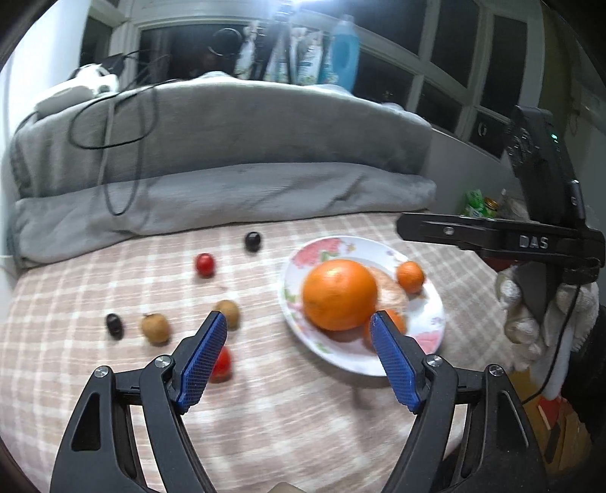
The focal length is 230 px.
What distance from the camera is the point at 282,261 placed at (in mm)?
287

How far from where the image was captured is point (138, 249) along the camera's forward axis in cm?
25.4

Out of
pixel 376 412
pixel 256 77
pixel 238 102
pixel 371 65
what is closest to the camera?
pixel 376 412

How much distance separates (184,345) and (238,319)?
0.120 meters

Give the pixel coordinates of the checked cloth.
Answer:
(114, 281)

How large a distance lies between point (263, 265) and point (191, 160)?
187 millimetres

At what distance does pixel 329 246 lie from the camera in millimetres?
278

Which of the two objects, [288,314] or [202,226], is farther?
[202,226]

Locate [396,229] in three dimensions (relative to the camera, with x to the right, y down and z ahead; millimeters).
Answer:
(66, -14, 146)

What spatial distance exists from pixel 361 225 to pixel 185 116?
0.322 meters

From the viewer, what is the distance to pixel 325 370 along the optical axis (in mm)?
184

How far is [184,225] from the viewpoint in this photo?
290 mm

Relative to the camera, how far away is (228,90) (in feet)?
0.811

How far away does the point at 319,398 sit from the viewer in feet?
0.534

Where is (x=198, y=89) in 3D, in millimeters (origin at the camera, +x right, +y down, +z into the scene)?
(-131, -212, 230)

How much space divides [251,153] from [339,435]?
1.187 feet

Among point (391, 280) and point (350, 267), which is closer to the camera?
point (350, 267)

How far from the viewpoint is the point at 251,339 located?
0.200 meters
